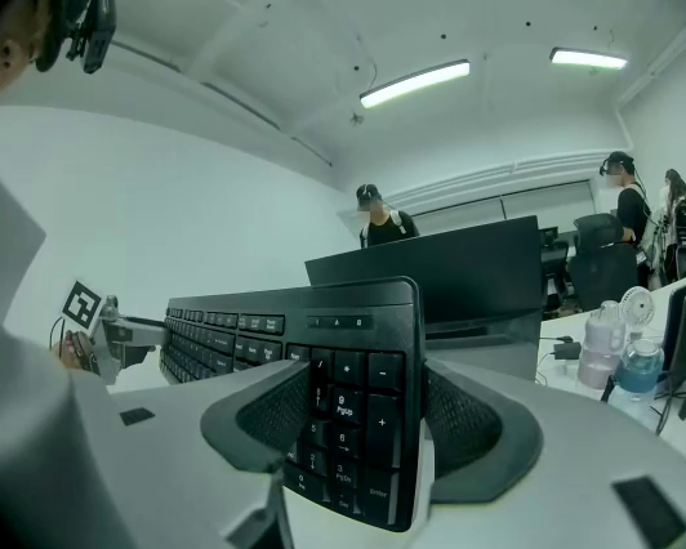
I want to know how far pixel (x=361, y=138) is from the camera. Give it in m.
I'd say 3.00 m.

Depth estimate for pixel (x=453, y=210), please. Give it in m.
I'd say 3.03 m.

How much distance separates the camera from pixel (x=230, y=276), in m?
It's roughly 1.49 m from the lens.

